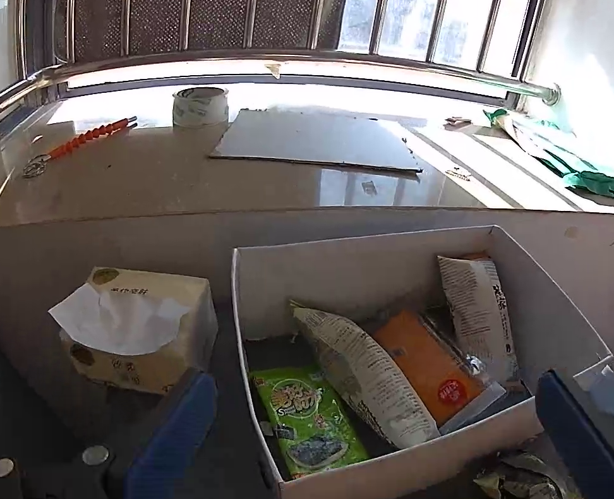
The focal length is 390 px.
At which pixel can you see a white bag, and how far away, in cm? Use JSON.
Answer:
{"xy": [477, 312], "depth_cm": 35.0}

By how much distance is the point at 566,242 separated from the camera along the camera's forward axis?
1.610 feet

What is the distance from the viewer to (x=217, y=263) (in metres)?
0.411

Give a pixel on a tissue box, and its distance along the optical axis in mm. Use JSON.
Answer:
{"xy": [136, 328], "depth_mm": 301}

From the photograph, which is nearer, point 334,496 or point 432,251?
point 334,496

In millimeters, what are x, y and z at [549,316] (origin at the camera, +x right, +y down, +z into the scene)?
(235, 66, 322)

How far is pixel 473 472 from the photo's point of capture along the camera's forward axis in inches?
10.96

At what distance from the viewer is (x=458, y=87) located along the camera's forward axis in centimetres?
87.5

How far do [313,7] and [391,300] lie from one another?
0.589m

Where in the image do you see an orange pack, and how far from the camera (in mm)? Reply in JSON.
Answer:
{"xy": [427, 371], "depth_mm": 351}

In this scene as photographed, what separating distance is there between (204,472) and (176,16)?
2.421 feet

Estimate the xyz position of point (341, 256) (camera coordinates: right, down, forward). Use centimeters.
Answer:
(3.2, 0.6, 35.8)

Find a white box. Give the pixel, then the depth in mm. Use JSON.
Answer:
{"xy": [430, 478], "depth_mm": 248}

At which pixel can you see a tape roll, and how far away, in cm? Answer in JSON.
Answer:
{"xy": [199, 105], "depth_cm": 56.8}

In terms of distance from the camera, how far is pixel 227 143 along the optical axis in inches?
20.59

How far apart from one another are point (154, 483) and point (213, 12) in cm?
77.2

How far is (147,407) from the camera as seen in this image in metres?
0.325

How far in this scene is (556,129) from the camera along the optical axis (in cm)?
76.5

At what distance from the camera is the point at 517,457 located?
0.832ft

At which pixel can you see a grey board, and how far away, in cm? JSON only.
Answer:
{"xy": [317, 139], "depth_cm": 54.4}

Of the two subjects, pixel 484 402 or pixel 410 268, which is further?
pixel 410 268

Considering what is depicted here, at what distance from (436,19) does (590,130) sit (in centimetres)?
43.3

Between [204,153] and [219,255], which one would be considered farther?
[204,153]
